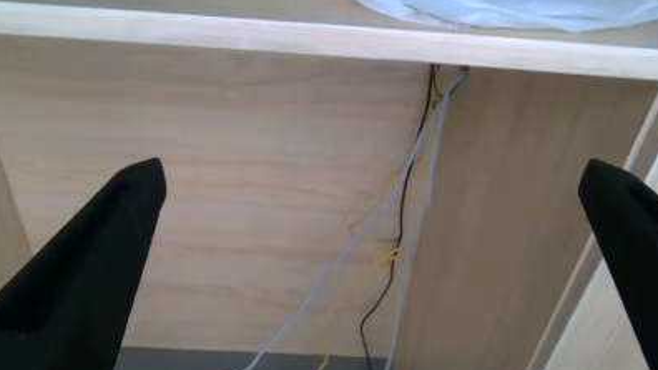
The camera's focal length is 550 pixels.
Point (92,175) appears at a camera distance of 36.8 inches.
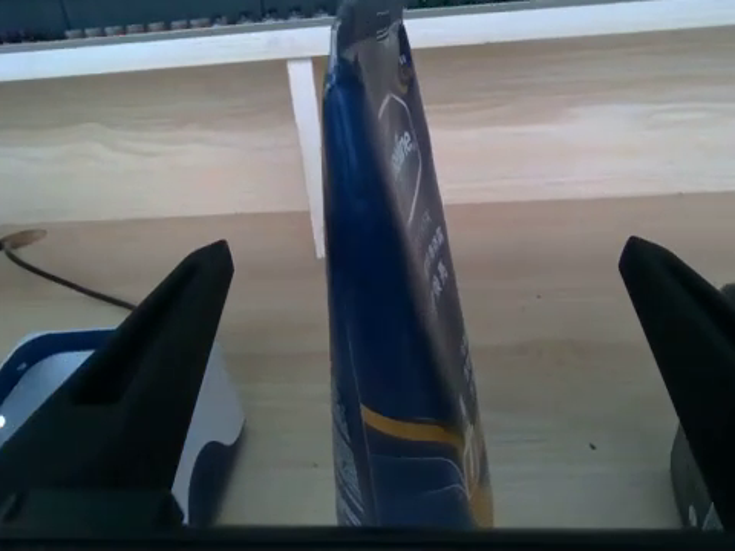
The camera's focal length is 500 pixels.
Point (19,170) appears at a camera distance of 19.1 inches.
